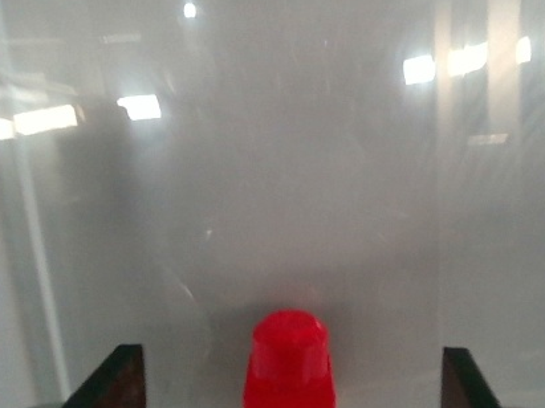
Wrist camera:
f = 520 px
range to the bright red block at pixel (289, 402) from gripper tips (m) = 0.01
